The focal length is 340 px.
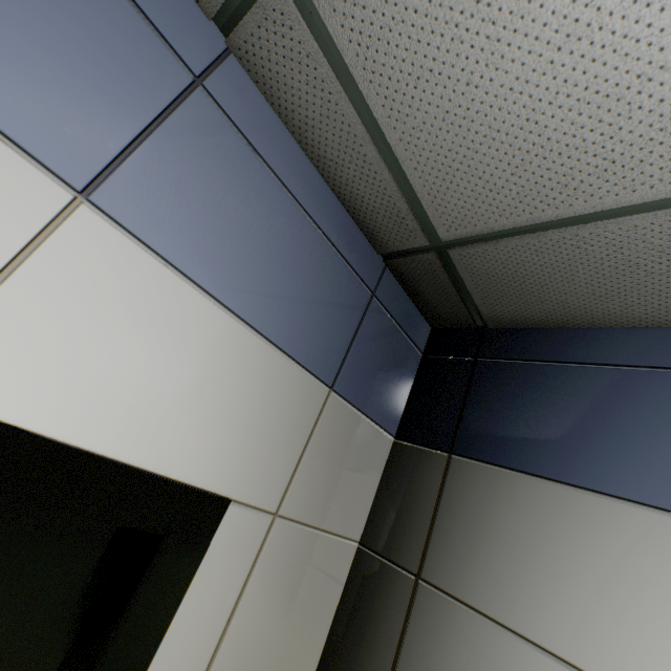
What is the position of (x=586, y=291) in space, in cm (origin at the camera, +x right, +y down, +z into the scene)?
(98, -17, 130)

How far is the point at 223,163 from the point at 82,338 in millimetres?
647

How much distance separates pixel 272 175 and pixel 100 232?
0.59 metres

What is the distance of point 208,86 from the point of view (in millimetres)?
1003

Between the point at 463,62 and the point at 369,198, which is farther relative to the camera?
the point at 369,198

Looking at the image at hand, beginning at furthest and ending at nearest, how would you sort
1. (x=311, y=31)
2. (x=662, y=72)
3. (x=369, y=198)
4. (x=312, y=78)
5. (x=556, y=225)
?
(x=369, y=198) → (x=556, y=225) → (x=312, y=78) → (x=311, y=31) → (x=662, y=72)

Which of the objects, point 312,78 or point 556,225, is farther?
point 556,225

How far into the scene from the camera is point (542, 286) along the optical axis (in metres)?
1.37

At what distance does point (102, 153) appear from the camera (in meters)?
0.82

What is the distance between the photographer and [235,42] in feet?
3.36

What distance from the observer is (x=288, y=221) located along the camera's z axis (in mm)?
1225

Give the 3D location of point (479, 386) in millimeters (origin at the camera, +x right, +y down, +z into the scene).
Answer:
(691, 244, 1607)

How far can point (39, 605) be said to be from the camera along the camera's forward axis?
32.6 inches

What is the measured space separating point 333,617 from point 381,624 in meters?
0.23

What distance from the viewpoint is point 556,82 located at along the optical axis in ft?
2.64

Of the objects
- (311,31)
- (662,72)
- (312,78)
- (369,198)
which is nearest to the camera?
(662,72)

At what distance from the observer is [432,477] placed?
150cm

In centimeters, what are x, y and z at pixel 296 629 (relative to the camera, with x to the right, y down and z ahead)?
(-15, 111, 127)

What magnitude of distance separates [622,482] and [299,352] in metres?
1.19

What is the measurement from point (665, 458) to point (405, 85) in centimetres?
142

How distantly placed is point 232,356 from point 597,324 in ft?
4.89

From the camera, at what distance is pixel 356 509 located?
4.99 feet

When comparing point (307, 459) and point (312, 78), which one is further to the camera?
point (307, 459)
